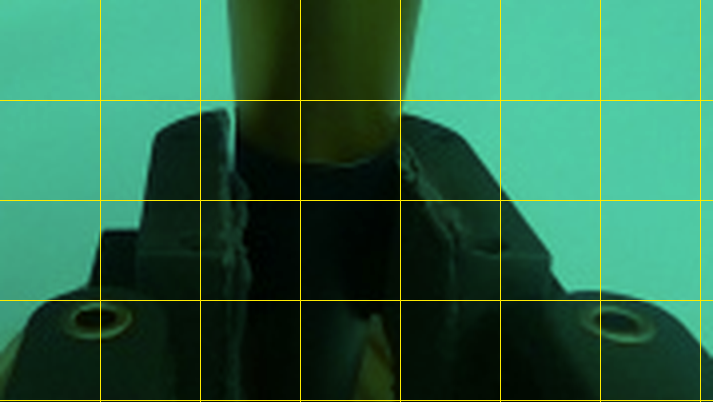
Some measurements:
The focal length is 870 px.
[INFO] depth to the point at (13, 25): 242 mm
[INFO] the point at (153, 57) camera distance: 249 mm
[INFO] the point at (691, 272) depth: 259 mm
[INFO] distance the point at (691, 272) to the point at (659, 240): 12 mm
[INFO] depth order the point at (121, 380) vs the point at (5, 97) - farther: the point at (5, 97)
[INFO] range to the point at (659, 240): 262 mm
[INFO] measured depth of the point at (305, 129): 87 mm
